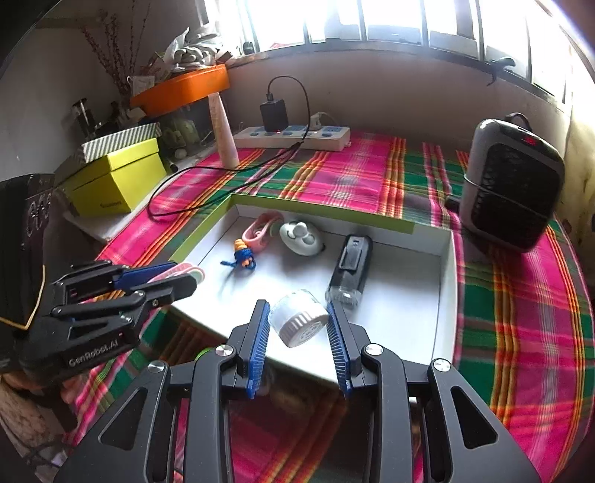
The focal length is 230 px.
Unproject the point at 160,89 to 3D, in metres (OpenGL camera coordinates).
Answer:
(-0.315, 0.371, -0.365)

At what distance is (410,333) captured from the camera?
0.494ft

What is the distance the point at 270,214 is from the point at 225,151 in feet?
0.676

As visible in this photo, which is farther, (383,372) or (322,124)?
(322,124)

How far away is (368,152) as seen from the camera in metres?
0.365

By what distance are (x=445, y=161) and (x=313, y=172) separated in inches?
9.76

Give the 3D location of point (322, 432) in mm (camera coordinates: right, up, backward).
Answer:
(18, -121, -115)

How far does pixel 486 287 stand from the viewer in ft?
0.525

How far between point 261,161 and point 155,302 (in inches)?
13.16

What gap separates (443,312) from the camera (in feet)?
0.475

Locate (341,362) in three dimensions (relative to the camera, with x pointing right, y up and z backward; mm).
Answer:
(17, -43, -78)

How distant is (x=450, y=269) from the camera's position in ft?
0.503

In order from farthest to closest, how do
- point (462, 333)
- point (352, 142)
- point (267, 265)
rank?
point (352, 142) > point (267, 265) > point (462, 333)

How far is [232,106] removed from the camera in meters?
0.550

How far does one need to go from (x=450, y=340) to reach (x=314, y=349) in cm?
9.7

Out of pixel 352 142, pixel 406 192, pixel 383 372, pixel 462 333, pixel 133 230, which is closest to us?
pixel 383 372

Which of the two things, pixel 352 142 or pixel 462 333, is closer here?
pixel 462 333

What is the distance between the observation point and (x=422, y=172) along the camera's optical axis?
1.002 ft

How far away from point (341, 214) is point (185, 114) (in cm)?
48.1

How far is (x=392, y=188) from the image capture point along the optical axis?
276 millimetres

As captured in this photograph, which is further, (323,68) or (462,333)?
(323,68)

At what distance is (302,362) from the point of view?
15.1 cm

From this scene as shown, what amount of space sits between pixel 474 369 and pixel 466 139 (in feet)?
1.602
